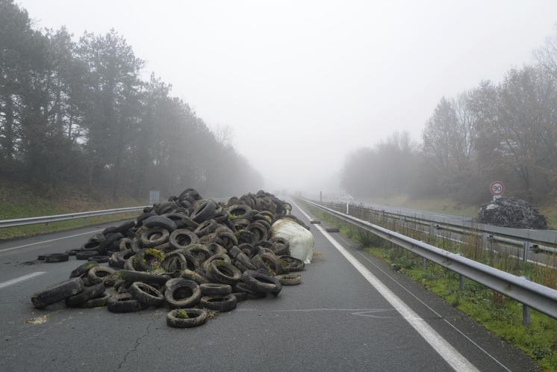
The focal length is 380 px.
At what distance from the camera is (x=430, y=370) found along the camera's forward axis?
3359 mm

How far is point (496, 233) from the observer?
8594 millimetres

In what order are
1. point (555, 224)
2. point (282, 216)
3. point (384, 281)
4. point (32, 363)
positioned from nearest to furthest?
point (32, 363), point (384, 281), point (282, 216), point (555, 224)

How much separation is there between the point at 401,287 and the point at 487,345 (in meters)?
2.61

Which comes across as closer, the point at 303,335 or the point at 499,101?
the point at 303,335

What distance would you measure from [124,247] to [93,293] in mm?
3481

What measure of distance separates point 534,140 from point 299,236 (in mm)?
28186

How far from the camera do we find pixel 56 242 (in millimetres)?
12875

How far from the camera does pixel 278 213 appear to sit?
16.0 meters

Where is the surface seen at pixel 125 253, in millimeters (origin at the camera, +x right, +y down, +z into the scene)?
(-3304, 1462, 8180)

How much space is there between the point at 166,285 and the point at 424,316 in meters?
3.65

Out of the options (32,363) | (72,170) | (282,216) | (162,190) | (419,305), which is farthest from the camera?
(162,190)

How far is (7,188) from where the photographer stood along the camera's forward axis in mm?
22188

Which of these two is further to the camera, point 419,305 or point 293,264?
point 293,264

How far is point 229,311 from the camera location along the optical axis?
5238 millimetres

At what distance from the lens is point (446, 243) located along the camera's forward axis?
924 cm

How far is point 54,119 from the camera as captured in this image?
25234mm

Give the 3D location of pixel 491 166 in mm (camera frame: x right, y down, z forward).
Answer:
(18221, -1627, 32312)

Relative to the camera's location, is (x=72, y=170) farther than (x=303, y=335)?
Yes

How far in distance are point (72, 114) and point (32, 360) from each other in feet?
92.3

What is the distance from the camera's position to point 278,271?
25.1 feet

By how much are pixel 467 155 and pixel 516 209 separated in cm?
3075

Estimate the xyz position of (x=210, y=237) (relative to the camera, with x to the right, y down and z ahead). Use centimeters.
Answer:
(-152, 117, 850)
